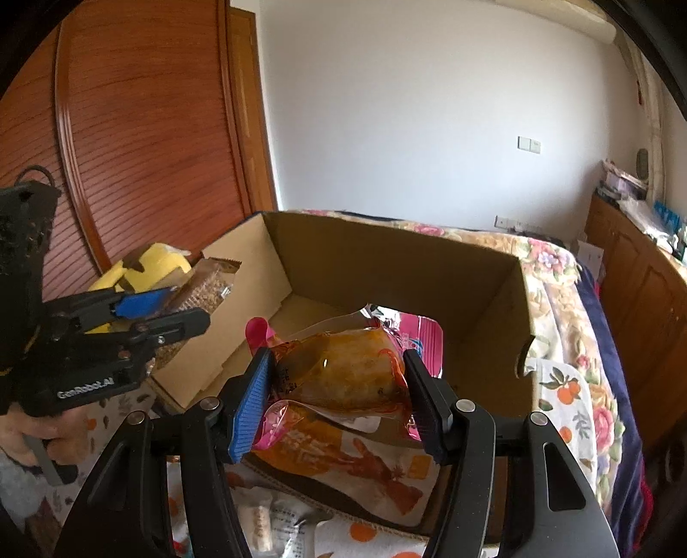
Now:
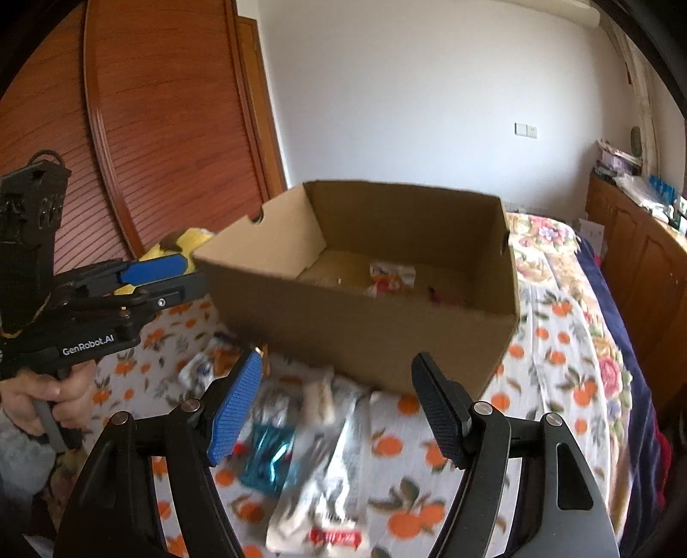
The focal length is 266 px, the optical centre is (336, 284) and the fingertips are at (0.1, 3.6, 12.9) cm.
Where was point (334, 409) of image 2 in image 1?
[272, 535]
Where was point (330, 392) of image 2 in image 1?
[267, 520]
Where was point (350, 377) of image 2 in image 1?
[296, 492]
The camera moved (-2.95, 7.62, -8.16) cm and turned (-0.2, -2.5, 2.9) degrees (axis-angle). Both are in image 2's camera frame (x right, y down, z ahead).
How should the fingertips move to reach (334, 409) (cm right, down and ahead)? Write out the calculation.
Match in image 1: (272, 535)
Lens distortion: too large to triangulate
Estimated depth: about 20.1 cm
Right of the camera: about -0.2 cm
Down from the camera: about 10.3 cm
Offset = (right, down, depth) - fingertips = (-0.2, 10.3, 20.1) - (0.1, 3.6, 12.9) = (-0.3, 6.7, 7.2) cm
Between the fingers? no
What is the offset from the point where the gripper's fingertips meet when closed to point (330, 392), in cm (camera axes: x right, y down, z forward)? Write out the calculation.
Match in image 1: (267, 520)
Lens distortion: too large to triangulate
Estimated depth: about 21.0 cm
Right of the camera: about -0.5 cm
Down from the camera: about 9.1 cm
Offset = (right, down, depth) - fingertips = (-0.5, 9.1, 21.0) - (0.1, 3.6, 12.9) = (-0.6, 5.5, 8.1) cm
Between the fingers? no
